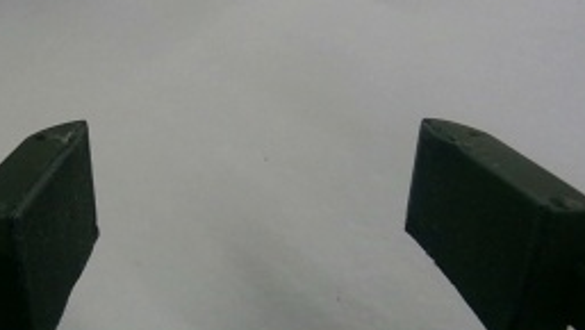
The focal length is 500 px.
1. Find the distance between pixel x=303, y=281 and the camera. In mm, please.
158 mm
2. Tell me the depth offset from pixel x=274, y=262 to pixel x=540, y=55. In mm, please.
56 mm
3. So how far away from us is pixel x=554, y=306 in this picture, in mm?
82 mm
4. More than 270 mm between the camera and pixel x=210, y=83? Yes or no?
no
